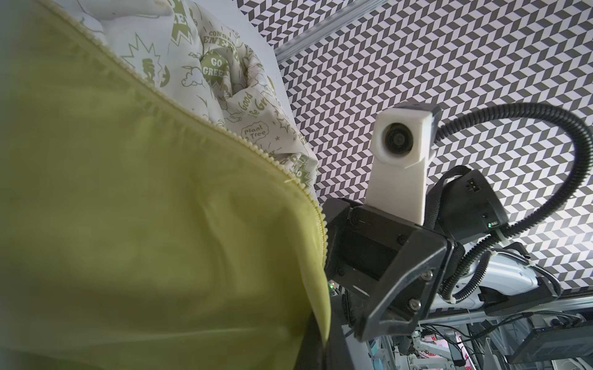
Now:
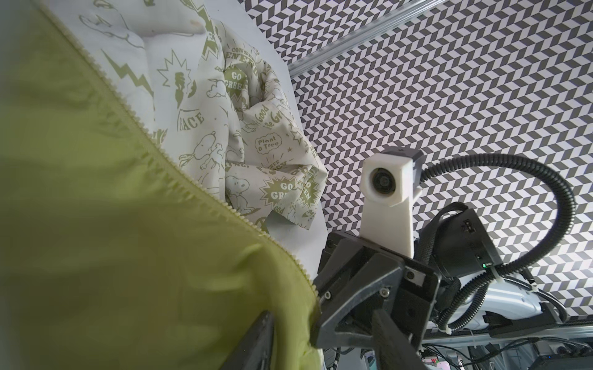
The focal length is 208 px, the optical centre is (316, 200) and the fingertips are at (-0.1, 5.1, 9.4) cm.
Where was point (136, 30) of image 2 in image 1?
[94, 13]
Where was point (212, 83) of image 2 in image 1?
[187, 70]
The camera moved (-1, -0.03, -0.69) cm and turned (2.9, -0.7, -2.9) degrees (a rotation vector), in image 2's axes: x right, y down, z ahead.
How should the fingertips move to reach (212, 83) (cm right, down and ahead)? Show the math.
In image 1: (187, 70)
Lens distortion: small, but non-square pixels can throw off triangulation
Estimated depth ≈ 22.5 cm
Right of the camera ≈ -11.3 cm
Down from the camera ≈ -12.0 cm
Offset = (right, down, depth) - fingertips = (-11.3, -12.0, 22.5) - (-0.1, 5.1, 9.4) = (-11.2, -17.1, 13.1) cm
Would the fingertips close on that exact spot? no
